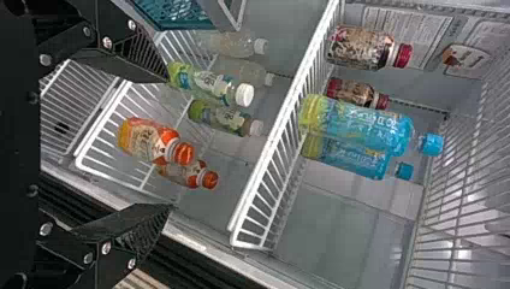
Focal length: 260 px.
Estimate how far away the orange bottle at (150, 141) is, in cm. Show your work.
Actual size: about 13.8 cm
Edges: (119, 129), (192, 158)
Size in pixels = sqrt((192 - 119)^2 + (158 - 129)^2) = 79 px
Depth = focal length * actual size / size in pixels = 260 * 13.8 / 79 = 45.4 cm
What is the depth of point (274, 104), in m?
0.740
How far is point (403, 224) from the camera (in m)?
0.581
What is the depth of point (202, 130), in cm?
70.7
